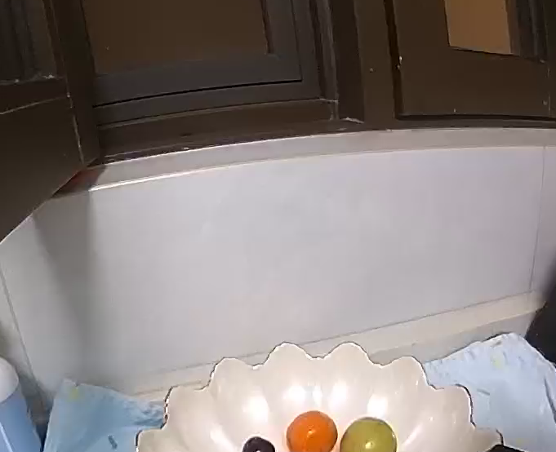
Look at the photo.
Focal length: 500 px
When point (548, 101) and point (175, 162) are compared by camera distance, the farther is point (548, 101).
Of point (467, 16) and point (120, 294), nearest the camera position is point (120, 294).
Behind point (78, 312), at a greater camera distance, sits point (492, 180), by 116 millimeters.
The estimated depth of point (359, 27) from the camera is 495 millimeters.
